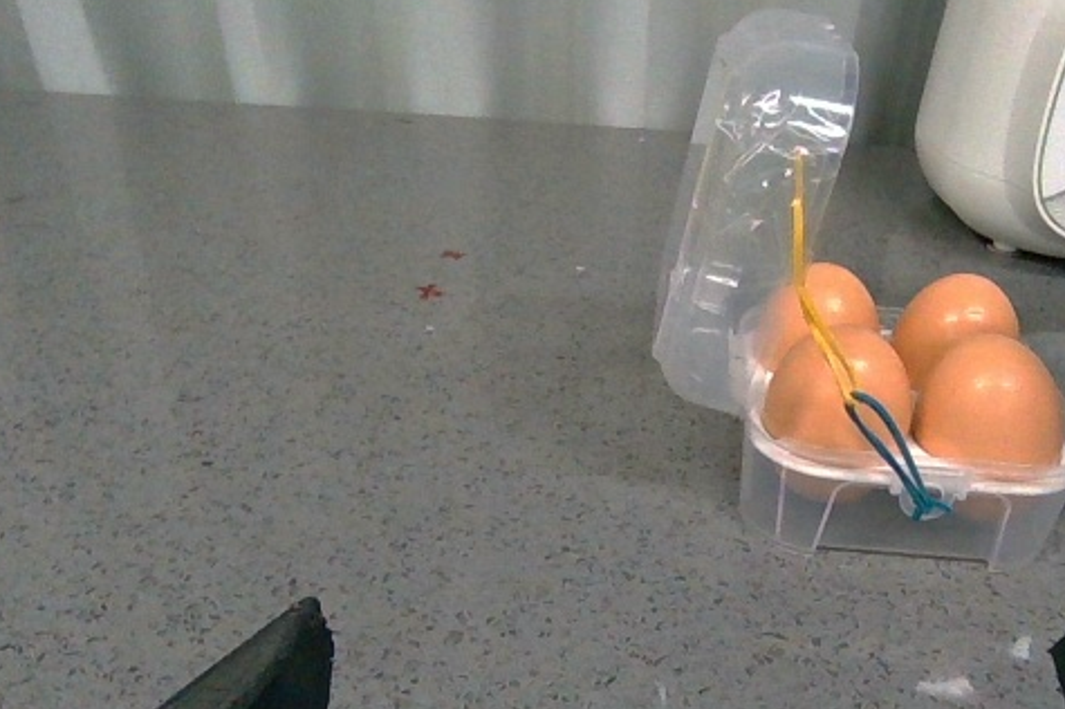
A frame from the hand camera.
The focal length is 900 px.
1. Grasp planning: width of the egg at x=987, y=407?
~39 millimeters
